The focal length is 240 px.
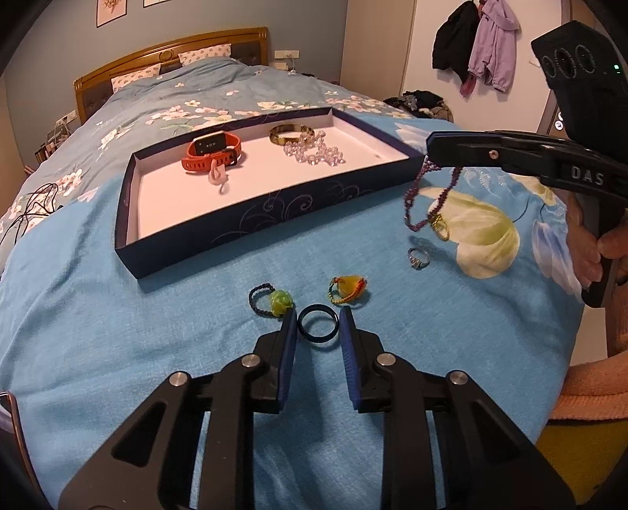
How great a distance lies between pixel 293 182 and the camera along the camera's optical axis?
0.225 m

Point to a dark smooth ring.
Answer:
(317, 324)

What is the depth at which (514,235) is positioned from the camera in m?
0.201

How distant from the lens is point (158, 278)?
5.60 inches

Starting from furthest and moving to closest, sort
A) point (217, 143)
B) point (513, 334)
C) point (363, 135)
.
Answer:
point (363, 135), point (217, 143), point (513, 334)

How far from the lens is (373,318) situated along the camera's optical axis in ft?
0.452

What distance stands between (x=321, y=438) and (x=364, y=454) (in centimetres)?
2.3

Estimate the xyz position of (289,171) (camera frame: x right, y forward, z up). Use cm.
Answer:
(-2.8, 23.8, 8.4)

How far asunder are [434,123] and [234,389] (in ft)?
1.919

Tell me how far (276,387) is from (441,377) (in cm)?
5.8

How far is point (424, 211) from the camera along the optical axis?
0.212m

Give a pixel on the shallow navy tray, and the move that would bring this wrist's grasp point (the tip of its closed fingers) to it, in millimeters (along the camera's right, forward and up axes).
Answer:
[203,226], offset (-74, 16, 52)

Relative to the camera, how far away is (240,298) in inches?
5.50

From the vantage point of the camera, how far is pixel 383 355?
0.079m

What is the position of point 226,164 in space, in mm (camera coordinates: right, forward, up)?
(-98, 236, 95)

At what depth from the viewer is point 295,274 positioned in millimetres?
155

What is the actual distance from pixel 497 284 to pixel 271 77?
4.875 feet

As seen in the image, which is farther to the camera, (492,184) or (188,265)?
(492,184)

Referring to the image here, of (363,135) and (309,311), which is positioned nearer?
(309,311)

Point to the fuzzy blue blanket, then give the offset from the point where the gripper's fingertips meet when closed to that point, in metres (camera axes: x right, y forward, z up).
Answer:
(156, 334), offset (-0.096, -0.015, -0.014)

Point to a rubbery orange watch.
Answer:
[213,154]

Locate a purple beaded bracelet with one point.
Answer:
[418,196]
